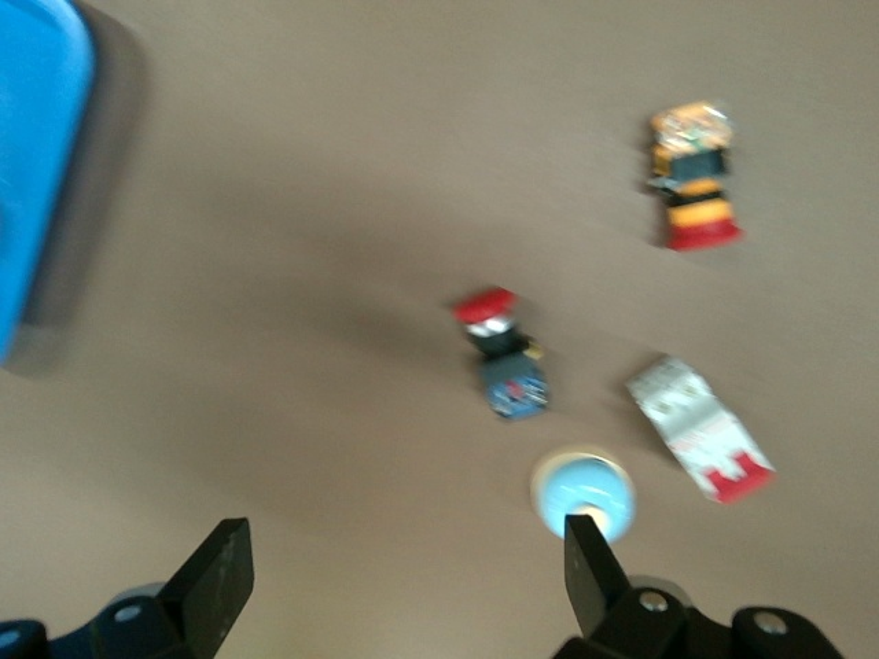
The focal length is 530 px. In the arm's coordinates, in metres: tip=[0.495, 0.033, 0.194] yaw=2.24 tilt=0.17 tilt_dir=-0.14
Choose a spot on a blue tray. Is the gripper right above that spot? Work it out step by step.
Blue tray: at (47, 51)
Spot straight below the gripper: (460, 351)
Gap right in the image ~ -0.259 m
Gap up in the image ~ 0.195 m
Image right, in the arm's axes = (cos(yaw), sin(yaw)) = (cos(2.24), sin(2.24)) = (-0.620, 0.784)
Image up, in the arm's axes = (-sin(yaw), cos(yaw)) = (-0.784, -0.620)
Move = gap right * image right + gap up * image up = -0.259 * (-0.620, 0.784) + 0.195 * (-0.784, -0.620) = (0.008, -0.324) m
New position = tip + move = (0.495, 0.033) + (0.008, -0.324) = (0.503, -0.291) m
Distance to move = sqrt(0.008**2 + (-0.324)**2) = 0.324 m
Lined up (within 0.02 m)? 0.324 >= 0.02, so no
